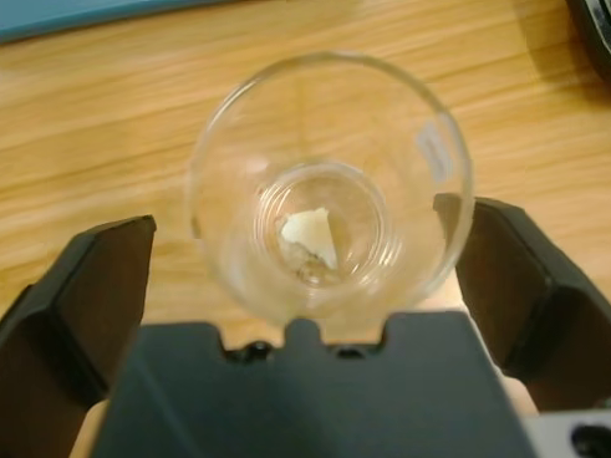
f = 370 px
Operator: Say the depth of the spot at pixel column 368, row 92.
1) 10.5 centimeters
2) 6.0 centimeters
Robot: 1) 10.5 centimeters
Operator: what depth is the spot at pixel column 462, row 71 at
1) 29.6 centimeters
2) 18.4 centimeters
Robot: 2) 18.4 centimeters
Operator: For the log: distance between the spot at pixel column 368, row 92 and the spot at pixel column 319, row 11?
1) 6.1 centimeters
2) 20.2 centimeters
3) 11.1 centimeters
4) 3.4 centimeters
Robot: 3) 11.1 centimeters
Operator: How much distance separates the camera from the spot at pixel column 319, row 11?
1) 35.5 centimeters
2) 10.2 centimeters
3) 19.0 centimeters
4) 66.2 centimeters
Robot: 3) 19.0 centimeters
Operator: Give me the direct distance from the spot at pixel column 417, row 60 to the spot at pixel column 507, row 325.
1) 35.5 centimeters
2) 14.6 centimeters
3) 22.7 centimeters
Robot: 2) 14.6 centimeters
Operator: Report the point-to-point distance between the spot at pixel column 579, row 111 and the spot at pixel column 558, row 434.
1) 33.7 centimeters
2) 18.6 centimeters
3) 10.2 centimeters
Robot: 2) 18.6 centimeters
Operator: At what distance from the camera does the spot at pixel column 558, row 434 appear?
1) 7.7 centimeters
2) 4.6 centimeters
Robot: 2) 4.6 centimeters
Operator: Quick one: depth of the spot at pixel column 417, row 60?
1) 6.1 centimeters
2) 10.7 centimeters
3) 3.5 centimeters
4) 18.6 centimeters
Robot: 4) 18.6 centimeters
